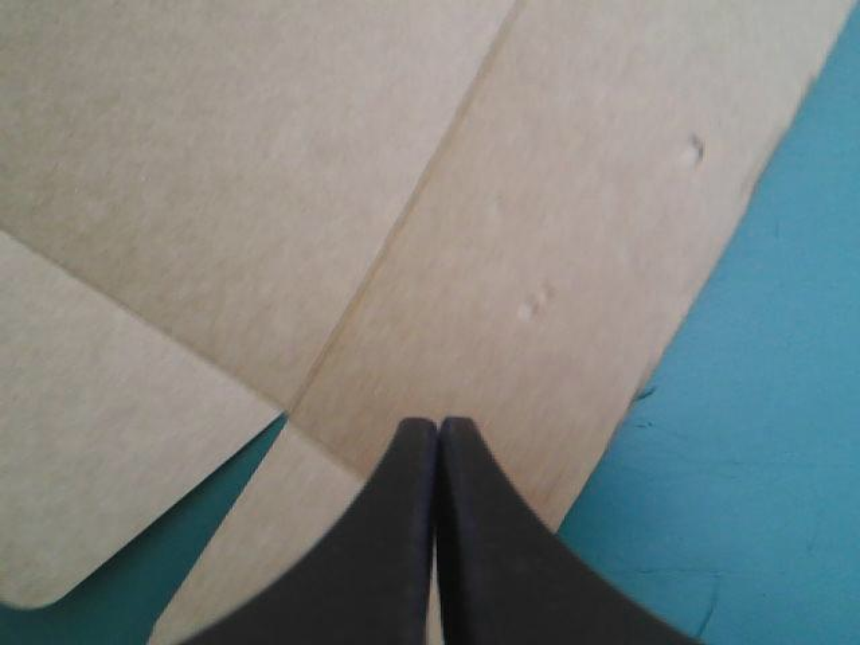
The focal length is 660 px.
gripper has to go right for the flat board seen at (270, 176)?
nope
My hand camera: how far up or down to the flat board seen at (270, 176) from my aim?
In end-effector coordinates, the vertical delta from the gripper's pointing axis to the flat board seen at (270, 176) is 2.9cm up.
Give the depth of the flat board seen at (270, 176) relative to the camera.
The range from the camera to the flat board seen at (270, 176) is 23.0cm.
